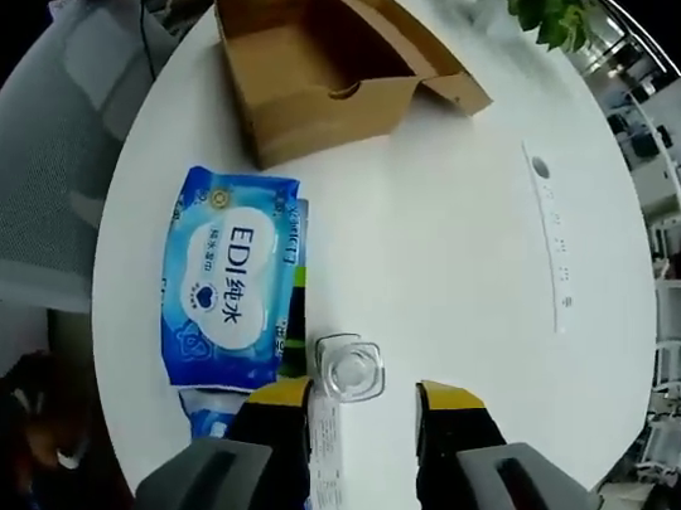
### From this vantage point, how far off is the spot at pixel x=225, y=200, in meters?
About 0.201 m.

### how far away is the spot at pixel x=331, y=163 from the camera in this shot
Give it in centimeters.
About 26.0 cm.

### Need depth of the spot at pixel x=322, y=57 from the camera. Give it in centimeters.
About 29.4 cm.

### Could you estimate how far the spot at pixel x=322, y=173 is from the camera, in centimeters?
About 25.6 cm.

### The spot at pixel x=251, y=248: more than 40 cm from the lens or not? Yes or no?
No.

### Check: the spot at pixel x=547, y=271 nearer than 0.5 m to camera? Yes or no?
Yes.

